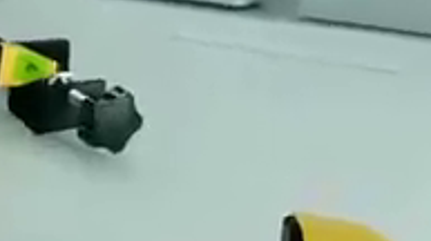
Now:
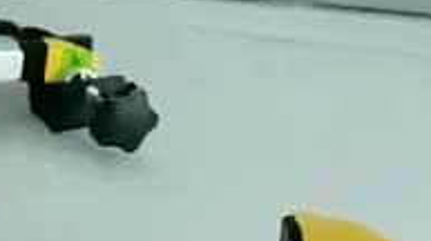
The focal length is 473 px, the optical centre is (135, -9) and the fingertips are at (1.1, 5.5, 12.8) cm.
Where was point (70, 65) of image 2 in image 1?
[25, 69]
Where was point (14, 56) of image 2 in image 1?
out of view
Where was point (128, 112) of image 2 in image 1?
[112, 114]
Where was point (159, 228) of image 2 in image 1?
[142, 227]
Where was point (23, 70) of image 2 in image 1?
out of view
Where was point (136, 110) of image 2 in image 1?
[121, 112]
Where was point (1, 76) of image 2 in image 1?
out of view
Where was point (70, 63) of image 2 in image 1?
[25, 67]
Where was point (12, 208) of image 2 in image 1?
[1, 206]
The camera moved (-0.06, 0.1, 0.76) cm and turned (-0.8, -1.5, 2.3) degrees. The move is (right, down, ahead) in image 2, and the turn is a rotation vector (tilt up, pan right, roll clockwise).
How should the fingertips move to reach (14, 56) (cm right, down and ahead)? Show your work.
Same point in image 1: out of view, so can't triangulate
Estimated depth ≈ 28.6 cm
Right of the camera ≈ -7.6 cm
Down from the camera ≈ 4.1 cm
Offset = (right, down, depth) - fingertips = (-7.6, 4.1, 28.6) - (1.1, 5.5, 12.8) = (-8.7, -1.4, 15.8) cm
Would the fingertips close on that exact spot? no
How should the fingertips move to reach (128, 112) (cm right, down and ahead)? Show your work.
Same point in image 1: (112, 114)
Lens distortion: small
Corrected for the turn = (112, 114) rotated by (0.8, 1.5, -2.3) degrees = (129, 107)
Parallax in y = 107 - 112 = -5 px, too small to triangulate
Estimated depth ≈ 24.8 cm
Right of the camera ≈ -0.4 cm
Down from the camera ≈ 6.5 cm
Offset = (right, down, depth) - fingertips = (-0.4, 6.5, 24.8) - (1.1, 5.5, 12.8) = (-1.5, 1.0, 12.0) cm
Would the fingertips close on that exact spot? no
